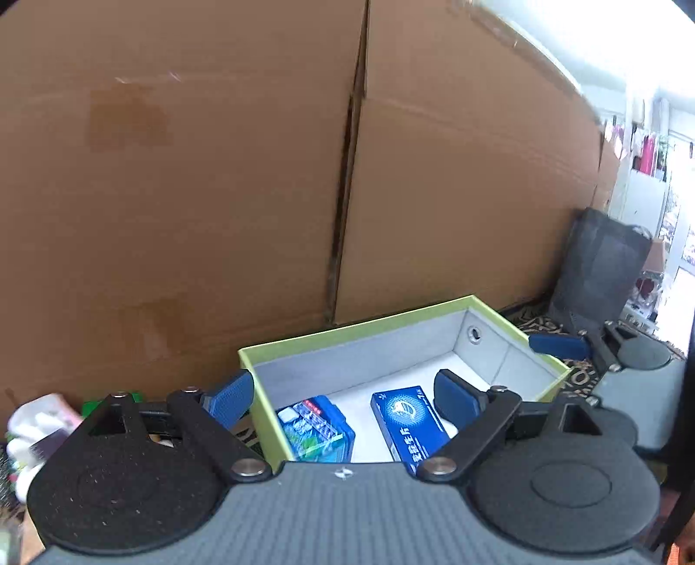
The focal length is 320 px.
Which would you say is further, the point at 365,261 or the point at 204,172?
the point at 365,261

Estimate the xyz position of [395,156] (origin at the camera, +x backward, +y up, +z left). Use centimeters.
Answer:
(-27.6, 12.6, -4.7)

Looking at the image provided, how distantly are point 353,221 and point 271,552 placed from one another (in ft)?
0.89

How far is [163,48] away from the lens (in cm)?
14.1

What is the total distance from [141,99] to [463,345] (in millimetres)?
415

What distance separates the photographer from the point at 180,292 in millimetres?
231

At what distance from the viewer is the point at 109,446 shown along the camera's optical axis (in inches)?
2.17

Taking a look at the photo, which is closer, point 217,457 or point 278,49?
point 217,457

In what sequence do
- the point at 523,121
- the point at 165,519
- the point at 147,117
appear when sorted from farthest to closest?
the point at 523,121
the point at 147,117
the point at 165,519

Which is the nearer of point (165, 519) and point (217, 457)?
point (165, 519)

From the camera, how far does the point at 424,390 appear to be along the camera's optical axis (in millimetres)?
348

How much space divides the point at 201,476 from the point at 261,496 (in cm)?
1.3

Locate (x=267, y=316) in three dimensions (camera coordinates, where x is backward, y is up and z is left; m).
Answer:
(-0.289, -0.020, 0.070)

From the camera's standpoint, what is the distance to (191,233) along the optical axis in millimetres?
217

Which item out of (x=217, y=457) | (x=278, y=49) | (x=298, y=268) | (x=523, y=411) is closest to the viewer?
(x=217, y=457)

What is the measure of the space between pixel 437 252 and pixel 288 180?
19.8cm

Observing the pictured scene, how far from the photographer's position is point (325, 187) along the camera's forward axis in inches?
10.33

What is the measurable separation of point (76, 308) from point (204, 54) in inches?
8.07

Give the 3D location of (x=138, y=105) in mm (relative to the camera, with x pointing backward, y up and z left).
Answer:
(-153, 123, 134)

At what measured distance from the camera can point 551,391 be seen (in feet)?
0.81

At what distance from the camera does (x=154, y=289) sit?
21.7 cm

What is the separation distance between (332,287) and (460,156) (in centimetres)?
20.1

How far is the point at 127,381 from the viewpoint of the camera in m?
0.23
